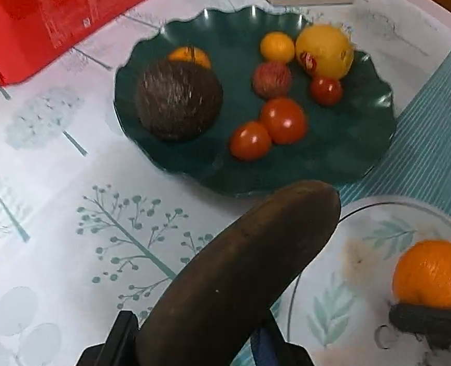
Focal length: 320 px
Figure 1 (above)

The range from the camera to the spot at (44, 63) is thirty-one centimetres.
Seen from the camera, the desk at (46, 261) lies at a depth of twenty centimetres.
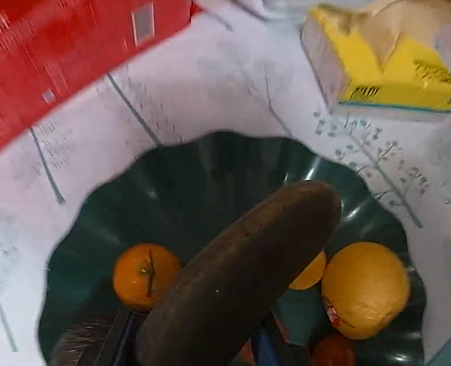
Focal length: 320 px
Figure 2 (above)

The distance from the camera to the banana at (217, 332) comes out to nine centimetres.
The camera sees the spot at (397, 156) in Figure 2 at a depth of twenty-four centimetres.
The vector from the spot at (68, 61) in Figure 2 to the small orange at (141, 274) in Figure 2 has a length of eighteen centimetres.
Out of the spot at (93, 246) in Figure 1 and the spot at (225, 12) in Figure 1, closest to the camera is the spot at (93, 246) in Figure 1.
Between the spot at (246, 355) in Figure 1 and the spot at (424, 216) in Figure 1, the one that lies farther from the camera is the spot at (424, 216) in Figure 1.
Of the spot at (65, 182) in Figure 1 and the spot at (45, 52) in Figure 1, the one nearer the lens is the spot at (65, 182) in Figure 1.
